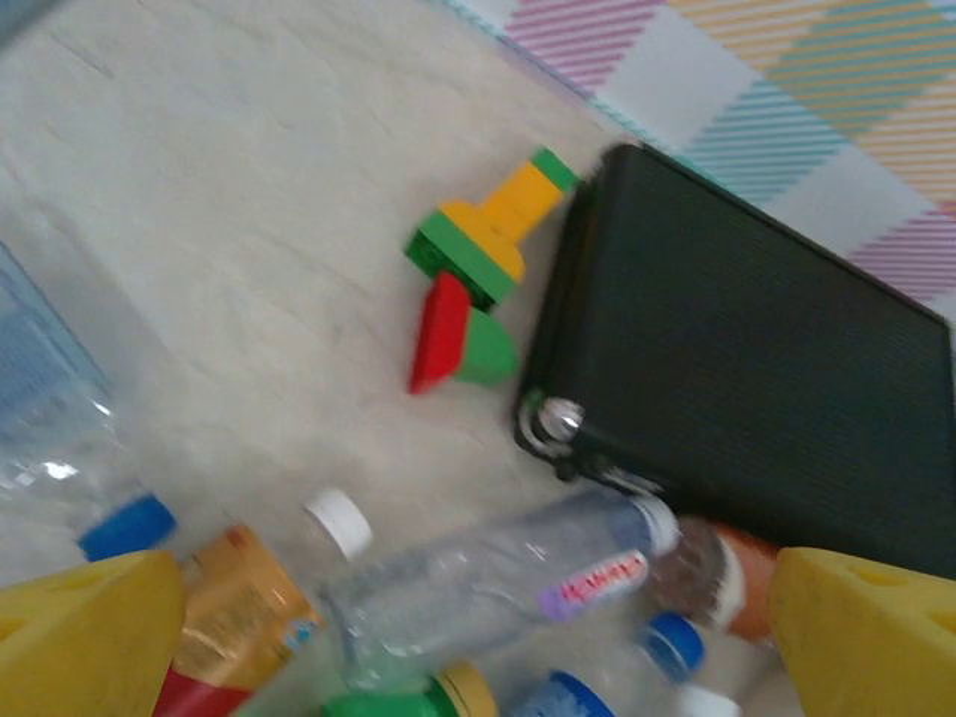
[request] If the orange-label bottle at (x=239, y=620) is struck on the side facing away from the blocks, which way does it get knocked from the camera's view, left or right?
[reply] right
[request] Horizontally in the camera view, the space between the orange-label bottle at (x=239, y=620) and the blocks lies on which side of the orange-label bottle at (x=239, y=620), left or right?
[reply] right
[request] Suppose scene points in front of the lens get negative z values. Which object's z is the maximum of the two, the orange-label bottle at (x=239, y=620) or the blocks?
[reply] the orange-label bottle
